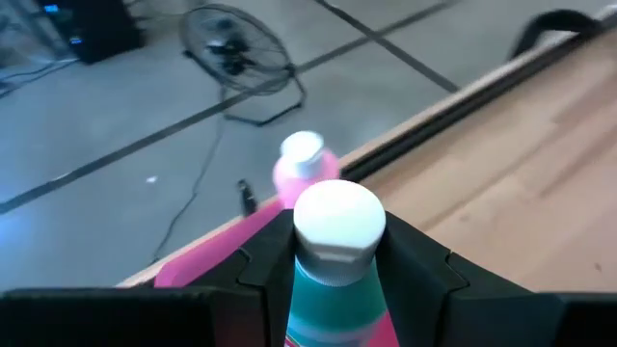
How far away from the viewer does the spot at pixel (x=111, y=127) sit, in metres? Somewhere near 1.83 m.
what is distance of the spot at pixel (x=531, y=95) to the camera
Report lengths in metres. Its depth is about 0.45 m.
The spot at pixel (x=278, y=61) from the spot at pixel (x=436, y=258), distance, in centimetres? 150 cm
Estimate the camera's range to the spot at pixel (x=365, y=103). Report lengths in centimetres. It's roughly 170 cm from the lens.
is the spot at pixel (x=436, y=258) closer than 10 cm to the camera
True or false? true
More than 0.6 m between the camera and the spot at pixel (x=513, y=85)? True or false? false
